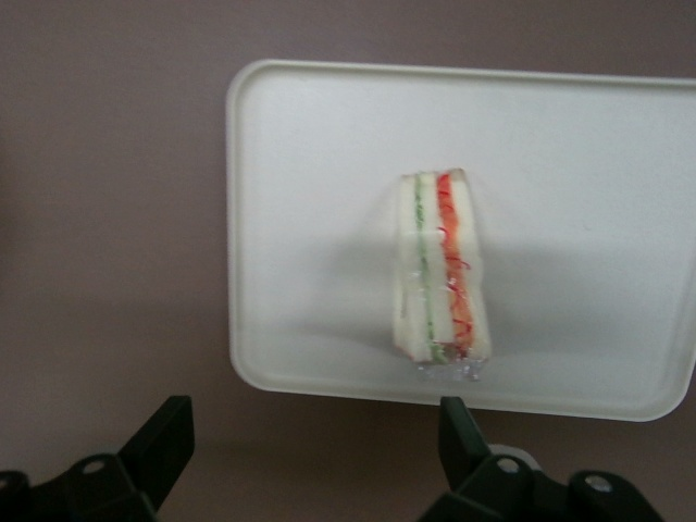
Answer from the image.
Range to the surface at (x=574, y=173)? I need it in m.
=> 0.312 meters
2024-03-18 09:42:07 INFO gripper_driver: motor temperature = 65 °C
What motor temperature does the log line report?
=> 65 °C
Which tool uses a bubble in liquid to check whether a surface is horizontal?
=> A spirit level
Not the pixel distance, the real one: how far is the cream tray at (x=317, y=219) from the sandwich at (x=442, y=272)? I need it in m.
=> 0.107 meters
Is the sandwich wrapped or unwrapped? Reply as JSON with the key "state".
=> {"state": "wrapped"}
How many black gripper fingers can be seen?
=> Two fingers
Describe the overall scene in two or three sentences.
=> A pale, shallow tray with rounded corners rests on a plain brownish surface, and a wrapped sandwich with green and red-orange filling lies on it. Two black gripper fingers reach in from the bottom edge of the picture.
